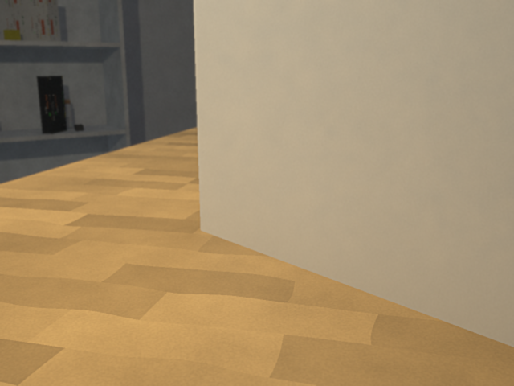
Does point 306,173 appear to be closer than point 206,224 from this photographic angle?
Yes

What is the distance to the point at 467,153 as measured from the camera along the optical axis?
0.147 metres

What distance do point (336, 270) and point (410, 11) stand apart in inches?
3.57

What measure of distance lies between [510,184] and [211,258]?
4.66 inches

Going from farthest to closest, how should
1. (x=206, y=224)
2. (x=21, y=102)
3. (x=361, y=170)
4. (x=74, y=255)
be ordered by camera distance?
(x=21, y=102), (x=206, y=224), (x=74, y=255), (x=361, y=170)

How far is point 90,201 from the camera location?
0.310m

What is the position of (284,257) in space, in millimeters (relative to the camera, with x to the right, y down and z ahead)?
(11, 26, 211)

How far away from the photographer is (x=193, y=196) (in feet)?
1.050

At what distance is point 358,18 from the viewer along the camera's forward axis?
6.56 inches

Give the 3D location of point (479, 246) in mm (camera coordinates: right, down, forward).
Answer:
(63, 15, 149)

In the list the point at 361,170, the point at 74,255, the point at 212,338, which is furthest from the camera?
the point at 74,255

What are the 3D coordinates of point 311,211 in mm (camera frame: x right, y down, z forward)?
(20, 7, 196)

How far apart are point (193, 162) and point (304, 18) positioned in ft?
0.879

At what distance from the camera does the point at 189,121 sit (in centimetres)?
258.9

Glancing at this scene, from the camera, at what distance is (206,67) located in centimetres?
22.9

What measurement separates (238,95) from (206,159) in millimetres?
38

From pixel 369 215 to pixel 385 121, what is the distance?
32 mm

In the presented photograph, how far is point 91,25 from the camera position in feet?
6.671

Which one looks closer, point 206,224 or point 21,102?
point 206,224

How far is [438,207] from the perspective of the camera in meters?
0.156

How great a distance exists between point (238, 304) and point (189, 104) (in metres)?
2.465

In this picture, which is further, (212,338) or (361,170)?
(361,170)

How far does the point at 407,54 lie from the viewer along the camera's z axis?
15.6cm
